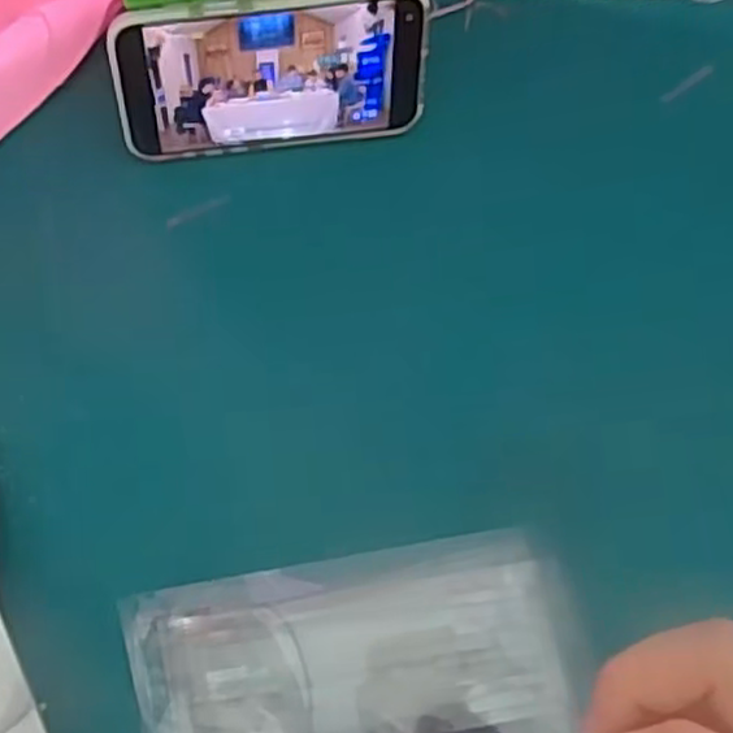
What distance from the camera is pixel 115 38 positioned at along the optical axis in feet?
1.358

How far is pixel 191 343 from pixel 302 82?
0.524 ft

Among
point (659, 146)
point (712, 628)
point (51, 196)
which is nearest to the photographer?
point (712, 628)

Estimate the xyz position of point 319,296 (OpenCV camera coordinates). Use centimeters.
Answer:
(-3.1, -4.3, 53.3)

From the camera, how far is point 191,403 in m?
0.497

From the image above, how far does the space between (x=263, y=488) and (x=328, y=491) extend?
0.134 feet

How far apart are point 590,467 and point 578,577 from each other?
63 millimetres

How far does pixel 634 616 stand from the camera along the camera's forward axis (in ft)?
1.618

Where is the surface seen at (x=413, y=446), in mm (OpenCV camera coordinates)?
(27, 49, 537)

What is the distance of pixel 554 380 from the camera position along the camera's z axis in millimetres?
525

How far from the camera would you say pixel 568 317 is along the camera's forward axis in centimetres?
52.2

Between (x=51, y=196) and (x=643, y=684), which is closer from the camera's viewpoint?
(x=643, y=684)

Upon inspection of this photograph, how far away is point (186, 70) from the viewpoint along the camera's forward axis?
0.434 metres

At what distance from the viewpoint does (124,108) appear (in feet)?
1.444

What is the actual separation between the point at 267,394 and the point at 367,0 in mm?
228

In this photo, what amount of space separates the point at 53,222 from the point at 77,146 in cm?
4.9

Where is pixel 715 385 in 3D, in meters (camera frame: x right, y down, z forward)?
(0.181, 0.010, 0.483)

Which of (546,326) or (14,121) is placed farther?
(546,326)

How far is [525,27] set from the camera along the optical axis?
0.523m

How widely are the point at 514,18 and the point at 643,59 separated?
77 millimetres

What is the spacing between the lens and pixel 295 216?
521 millimetres

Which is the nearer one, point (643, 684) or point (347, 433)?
point (643, 684)

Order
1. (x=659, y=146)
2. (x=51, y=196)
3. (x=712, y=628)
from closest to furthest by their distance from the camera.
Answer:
(x=712, y=628) < (x=51, y=196) < (x=659, y=146)
